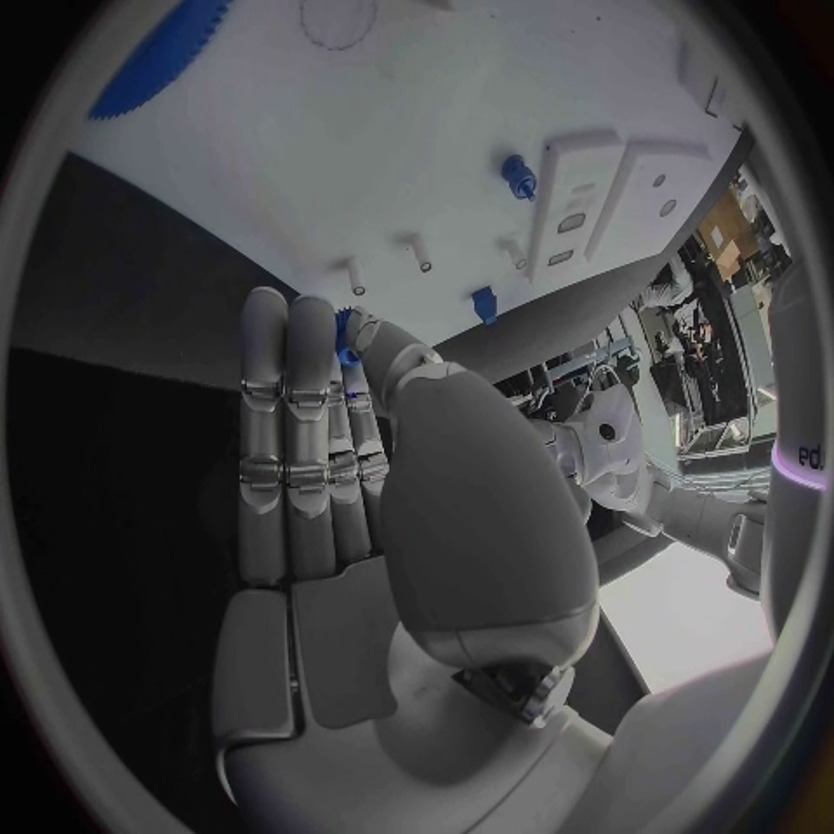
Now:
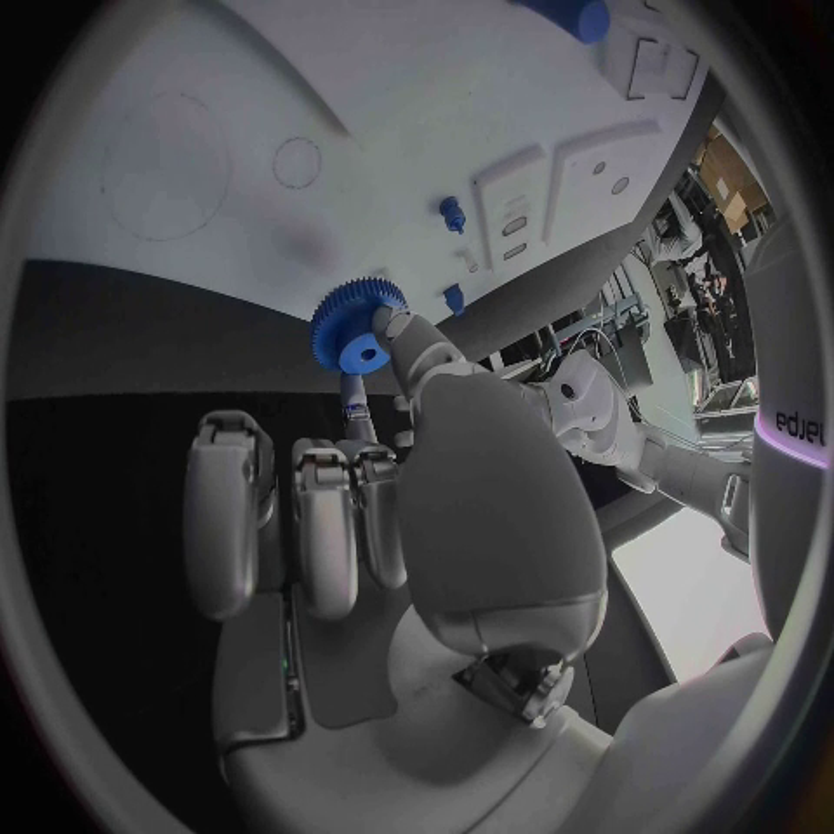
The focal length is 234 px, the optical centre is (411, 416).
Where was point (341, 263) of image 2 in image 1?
[362, 207]
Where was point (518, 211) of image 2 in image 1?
[581, 203]
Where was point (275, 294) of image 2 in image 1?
[259, 236]
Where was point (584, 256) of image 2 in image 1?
[609, 284]
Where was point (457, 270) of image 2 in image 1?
[498, 265]
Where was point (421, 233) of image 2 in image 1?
[473, 197]
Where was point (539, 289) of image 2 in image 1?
[559, 315]
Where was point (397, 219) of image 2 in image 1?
[450, 163]
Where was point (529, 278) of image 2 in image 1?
[555, 300]
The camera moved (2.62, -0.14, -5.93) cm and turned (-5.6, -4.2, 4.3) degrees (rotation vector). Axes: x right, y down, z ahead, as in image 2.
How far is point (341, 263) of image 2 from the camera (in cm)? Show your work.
Match in image 1: (362, 207)
Lens distortion: too large to triangulate
Depth by eye ≈ 14.7 cm
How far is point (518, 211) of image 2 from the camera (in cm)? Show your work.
Match in image 1: (581, 203)
Lens distortion: too large to triangulate
Depth by eye ≈ 14.4 cm
